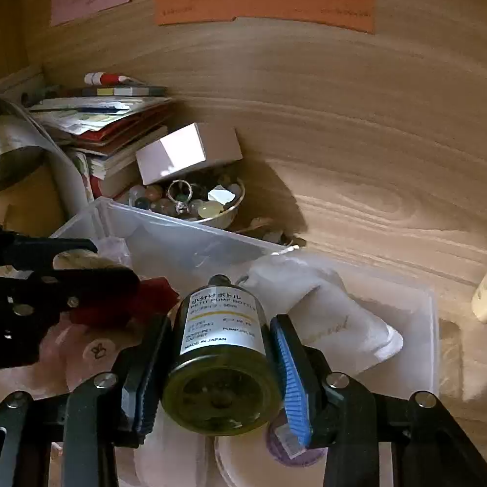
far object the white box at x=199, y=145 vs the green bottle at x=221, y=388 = The white box
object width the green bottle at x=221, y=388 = 1.2 in
